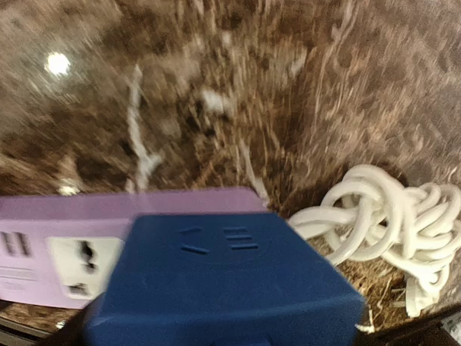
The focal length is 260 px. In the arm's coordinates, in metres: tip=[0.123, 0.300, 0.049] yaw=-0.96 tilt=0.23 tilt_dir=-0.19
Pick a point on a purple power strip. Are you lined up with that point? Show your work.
Purple power strip: at (24, 238)
Going straight down, the gripper lands at: (197, 250)
Gap right in the image ≈ -0.078 m
Gap up in the image ≈ 0.026 m
Image right, in the arm's axes = (cos(yaw), sin(yaw)) = (cos(-0.96), sin(-0.96)) = (0.574, -0.819)
Image up, in the arm's axes = (-sin(yaw), cos(yaw)) = (0.819, 0.574)
Move = gap right × image right + gap up × image up = -0.078 × (0.574, -0.819) + 0.026 × (0.819, 0.574) = (-0.023, 0.079) m
New position = tip + move = (0.123, 0.300) + (-0.023, 0.079) = (0.100, 0.379) m
Length of the move = √((-0.023)² + 0.079²) = 0.082 m
Lined up (within 0.02 m)? 0.082 ≥ 0.02, so no
